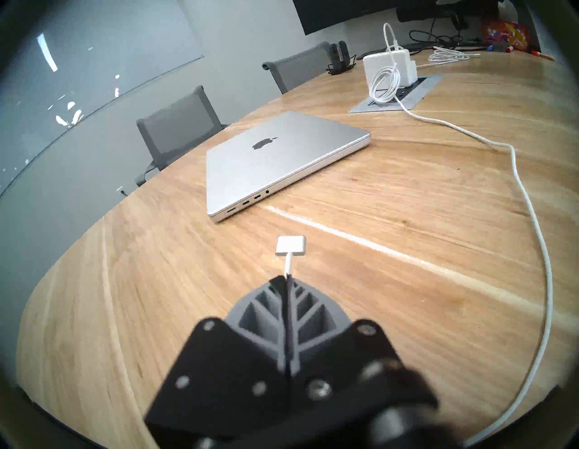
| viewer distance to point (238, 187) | 275 millimetres |
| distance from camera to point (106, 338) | 181 millimetres |
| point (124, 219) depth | 421 millimetres |
